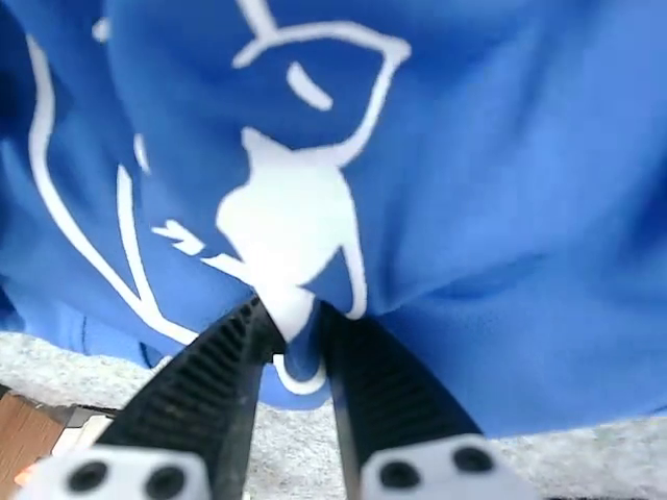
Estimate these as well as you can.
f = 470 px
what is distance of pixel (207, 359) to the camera 10.0 centimeters
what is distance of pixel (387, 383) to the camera 9.5 centimeters
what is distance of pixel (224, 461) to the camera 8.2 centimeters
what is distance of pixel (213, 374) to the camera 9.7 centimeters
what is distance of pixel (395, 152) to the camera 9.6 centimeters
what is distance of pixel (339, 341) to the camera 11.3 centimeters
